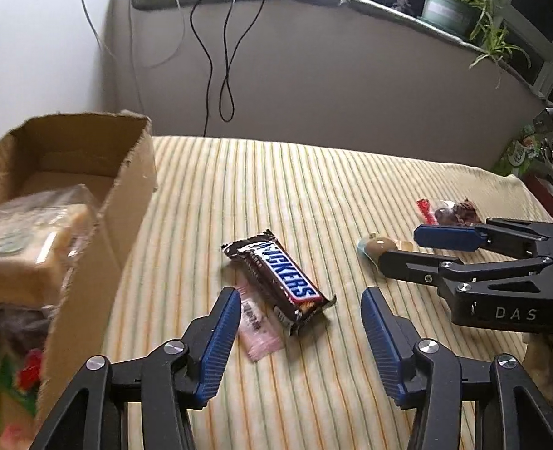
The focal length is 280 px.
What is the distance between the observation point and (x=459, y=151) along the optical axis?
0.716m

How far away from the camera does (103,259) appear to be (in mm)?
134

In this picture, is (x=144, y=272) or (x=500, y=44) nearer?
(x=144, y=272)

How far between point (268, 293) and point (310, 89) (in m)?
0.520

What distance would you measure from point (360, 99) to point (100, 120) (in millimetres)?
560

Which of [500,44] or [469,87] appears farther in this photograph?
[469,87]

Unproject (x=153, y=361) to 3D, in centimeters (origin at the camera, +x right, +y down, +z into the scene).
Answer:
(-3.7, 4.0, 7.0)

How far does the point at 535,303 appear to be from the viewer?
0.258ft

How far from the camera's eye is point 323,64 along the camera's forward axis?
0.518 meters

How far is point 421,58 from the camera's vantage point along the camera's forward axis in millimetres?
503

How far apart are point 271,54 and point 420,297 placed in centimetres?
51.9

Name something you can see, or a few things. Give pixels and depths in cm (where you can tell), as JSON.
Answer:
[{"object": "bread pack", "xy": [21, 246]}, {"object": "cardboard box", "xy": [130, 192], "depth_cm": 16.5}, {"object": "potted plant", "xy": [447, 8], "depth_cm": 43.6}, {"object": "striped cloth", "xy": [307, 419], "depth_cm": 12.8}, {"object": "small pink wrapper", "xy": [259, 328], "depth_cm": 16.3}]

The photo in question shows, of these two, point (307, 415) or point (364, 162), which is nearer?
point (307, 415)

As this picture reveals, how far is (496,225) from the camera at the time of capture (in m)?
0.170

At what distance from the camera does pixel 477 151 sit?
0.717m

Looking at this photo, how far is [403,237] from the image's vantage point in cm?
23.9

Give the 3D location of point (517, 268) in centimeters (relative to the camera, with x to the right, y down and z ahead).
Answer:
(11.6, 2.2, 9.6)

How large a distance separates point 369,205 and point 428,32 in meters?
0.526
